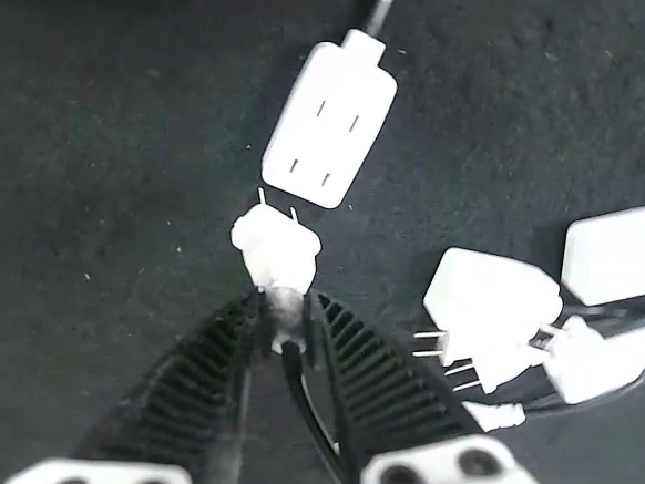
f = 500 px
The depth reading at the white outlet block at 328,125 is 6.6 in.
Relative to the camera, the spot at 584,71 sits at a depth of 7.3 in.
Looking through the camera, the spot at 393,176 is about 7.8 in away.
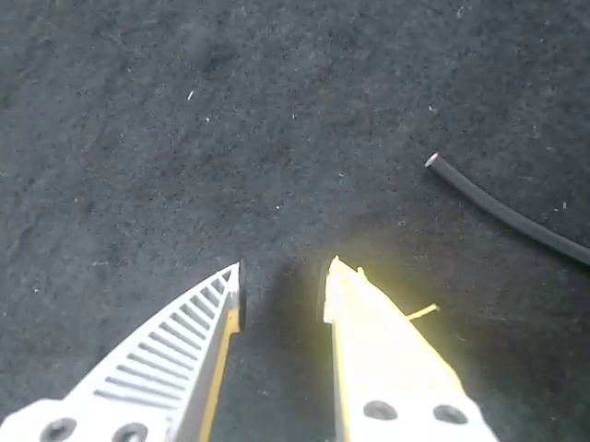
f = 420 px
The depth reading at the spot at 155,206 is 5.7 in.
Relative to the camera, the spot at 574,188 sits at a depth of 5.0 in.
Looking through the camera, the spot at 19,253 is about 5.9 in away.
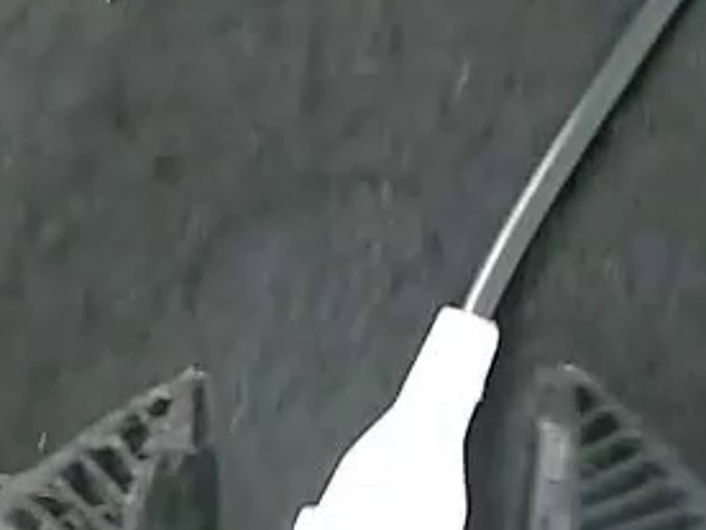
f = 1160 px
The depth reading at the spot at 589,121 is 7.1 in.
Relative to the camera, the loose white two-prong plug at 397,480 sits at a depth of 6.6 in.
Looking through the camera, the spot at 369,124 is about 7.4 in away.
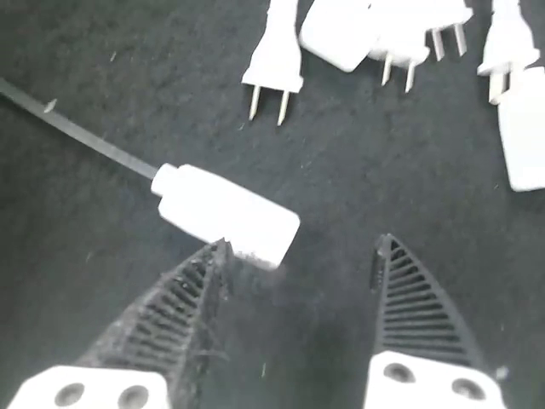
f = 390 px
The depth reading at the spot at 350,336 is 6.9 in.
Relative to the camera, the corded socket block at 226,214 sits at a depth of 5.7 in.
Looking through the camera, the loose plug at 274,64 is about 6.3 in away.
